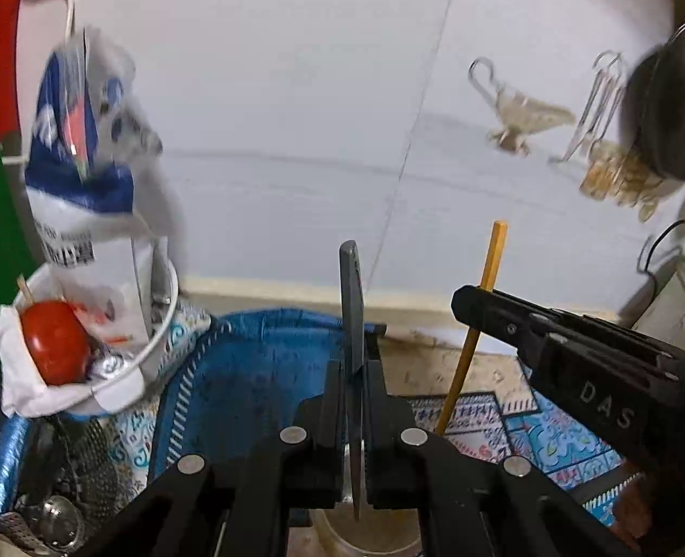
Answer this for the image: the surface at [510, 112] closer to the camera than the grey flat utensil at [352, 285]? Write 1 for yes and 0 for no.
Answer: 0
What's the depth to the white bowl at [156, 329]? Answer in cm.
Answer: Estimated at 24.4 cm.
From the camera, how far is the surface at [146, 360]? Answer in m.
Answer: About 0.229 m from the camera.
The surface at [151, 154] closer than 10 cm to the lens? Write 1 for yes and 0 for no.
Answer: 0
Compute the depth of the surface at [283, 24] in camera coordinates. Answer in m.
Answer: Looks like 0.202 m.
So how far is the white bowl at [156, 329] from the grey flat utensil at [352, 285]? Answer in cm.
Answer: 19.5 cm or so.
